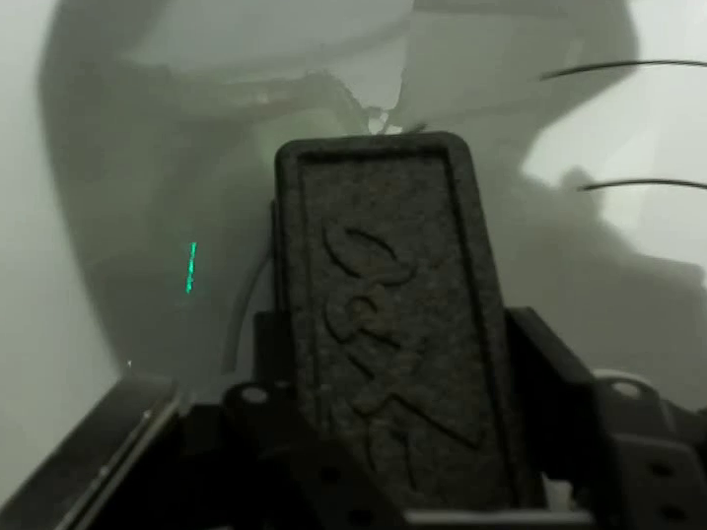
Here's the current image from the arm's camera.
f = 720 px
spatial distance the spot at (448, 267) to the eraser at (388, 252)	14 mm
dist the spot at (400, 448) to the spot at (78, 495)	68 mm
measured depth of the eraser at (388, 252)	164 mm
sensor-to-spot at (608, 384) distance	133 mm
